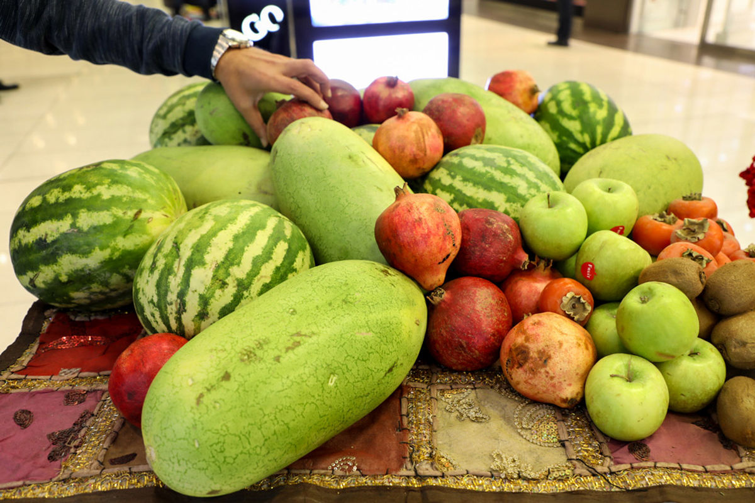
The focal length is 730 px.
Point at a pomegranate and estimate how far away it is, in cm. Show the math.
Pixel: (419, 236)
Edge pixels: (399, 187), (438, 286)
Size in the image = √((438 - 399)² + (286 - 187)²) = 106 px
Real size ≈ 11.2 cm
Distance from the camera = focal length × real size / size in the image = 730 × 11.2 / 106 = 77.1 cm
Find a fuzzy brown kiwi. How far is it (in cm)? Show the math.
Pixel: (676, 275)
Edge pixels: (642, 269), (705, 280)
Size in the image = √((705 - 642)² + (280 - 269)²) = 64 px
Real size ≈ 6.4 cm
Distance from the camera = focal length × real size / size in the image = 730 × 6.4 / 64 = 73.0 cm
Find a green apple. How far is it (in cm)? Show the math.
Pixel: (626, 397)
Edge pixels: (604, 356), (647, 436)
Size in the image = √((647 - 604)² + (436 - 356)²) = 91 px
Real size ≈ 8.5 cm
Distance from the camera = focal length × real size / size in the image = 730 × 8.5 / 91 = 68.2 cm
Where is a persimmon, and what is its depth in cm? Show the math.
Pixel: (567, 299)
Edge pixels: (540, 292), (593, 307)
Size in the image = √((593 - 540)² + (307 - 292)²) = 55 px
Real size ≈ 5.8 cm
Distance from the camera = focal length × real size / size in the image = 730 × 5.8 / 55 = 77.0 cm
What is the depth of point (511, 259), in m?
0.825
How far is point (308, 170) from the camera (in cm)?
89.2
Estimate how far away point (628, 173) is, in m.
1.020
